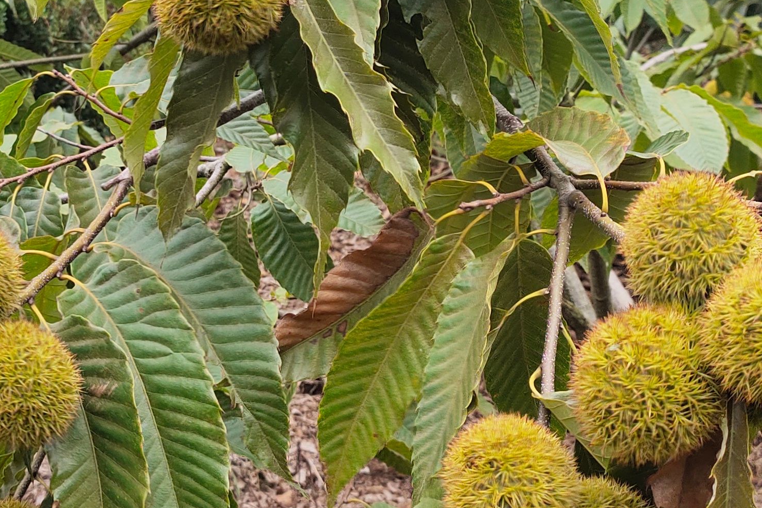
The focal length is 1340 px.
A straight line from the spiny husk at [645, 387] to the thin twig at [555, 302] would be 58 mm long.
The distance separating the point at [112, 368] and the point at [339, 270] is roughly 189 mm.
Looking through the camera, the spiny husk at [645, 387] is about 510 mm away.
